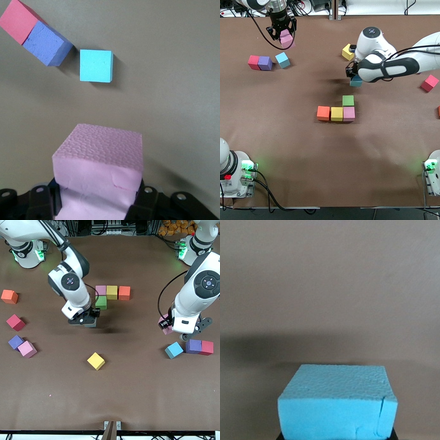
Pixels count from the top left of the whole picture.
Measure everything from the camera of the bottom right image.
For this photo, is the spot at pixel (295, 293) or the blue block @ (336, 405) closer to the camera? Return JSON.
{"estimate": "blue block @ (336, 405)"}
Is it the spot at pixel (360, 265) or the spot at pixel (329, 430) that's closer to the camera? Return JSON.
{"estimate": "spot at pixel (329, 430)"}
please estimate depth for the spot at pixel (403, 346)
Use mm. Roughly is fine. Return JSON.
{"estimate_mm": 223}
Which object has the greater depth, the spot at pixel (264, 252) or the spot at pixel (360, 390)? Return JSON.
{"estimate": "spot at pixel (264, 252)"}
how far is the spot at pixel (360, 390) from the blue block @ (336, 405) in real life
Use mm. Roughly is fine. Return JSON.
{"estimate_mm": 17}
What is the direct line distance between the spot at pixel (264, 252) and the spot at pixel (360, 265)? Use mm. Roughly is fine. Return JSON.
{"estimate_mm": 90}
